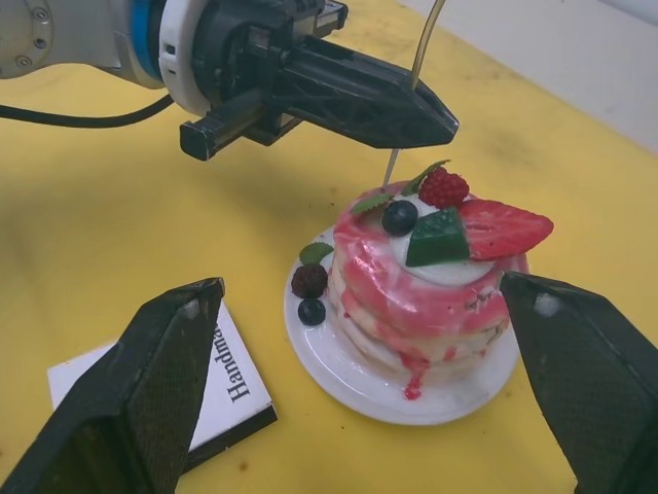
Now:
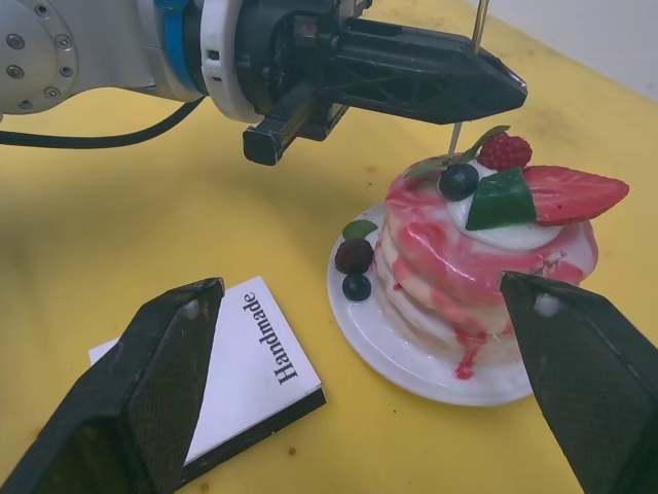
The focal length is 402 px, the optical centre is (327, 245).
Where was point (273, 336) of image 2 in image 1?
[229, 354]
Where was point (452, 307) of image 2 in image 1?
[394, 336]
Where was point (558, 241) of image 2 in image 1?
[491, 275]
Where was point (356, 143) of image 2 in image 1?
[321, 164]
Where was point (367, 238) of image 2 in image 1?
[322, 263]
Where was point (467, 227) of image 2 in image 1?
[407, 264]
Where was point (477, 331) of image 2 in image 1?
[420, 358]
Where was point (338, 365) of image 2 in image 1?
[293, 386]
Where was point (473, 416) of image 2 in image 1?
[418, 434]
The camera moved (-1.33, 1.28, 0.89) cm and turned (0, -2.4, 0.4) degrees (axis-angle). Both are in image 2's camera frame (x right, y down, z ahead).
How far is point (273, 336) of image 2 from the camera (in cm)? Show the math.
Same point in image 1: (229, 354)
Lens distortion: small
With the camera's turn undone = (229, 354) rotated by (0, 2.4, -0.4) degrees = (247, 354)
Shift in x = 247 − 273 = -26 px
Pixels from centre = 247 − 327 = -80 px
Depth = (focal length × move right − pixels from centre × move ahead) ÷ shift = (402 × (-1.33) − (-80) × 0.89) ÷ (-26) = (-534.66 − (-71.2)) ÷ (-26) = -463.46 ÷ (-26) = 17.8 cm
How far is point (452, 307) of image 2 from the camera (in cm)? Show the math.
Same point in image 1: (394, 336)
Lens distortion: small
With the camera's turn undone = (394, 336) rotated by (0, 2.4, -0.4) degrees = (412, 336)
Shift in x = 412 − 452 = -40 px
Pixels from centre = 412 − 327 = 85 px
Depth = (focal length × move right − pixels from centre × move ahead) ÷ shift = (402 × (-1.33) − 85 × 0.89) ÷ (-40) = (-534.66 − 75.65) ÷ (-40) = -610.31 ÷ (-40) = 15.3 cm
